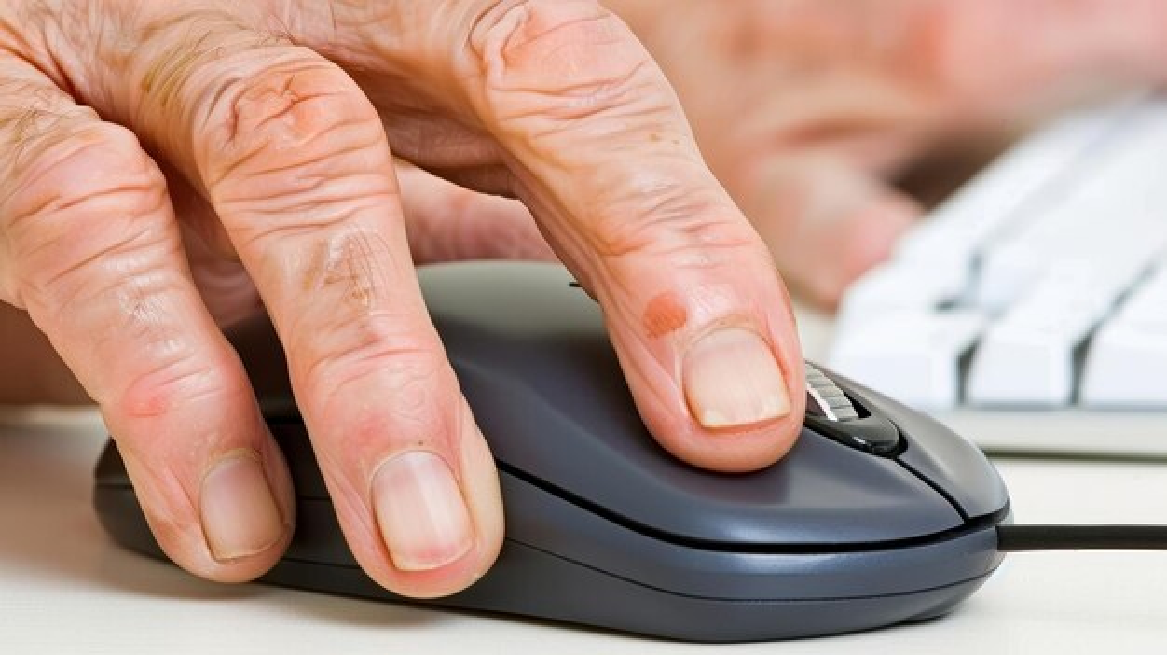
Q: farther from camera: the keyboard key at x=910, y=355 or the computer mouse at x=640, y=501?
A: The keyboard key is the more distant one.
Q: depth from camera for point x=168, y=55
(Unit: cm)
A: Point x=168, y=55 sits about 32 cm away.
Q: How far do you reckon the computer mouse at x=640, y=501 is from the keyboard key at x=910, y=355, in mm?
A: Around 120 mm, point to point.
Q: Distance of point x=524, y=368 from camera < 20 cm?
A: No
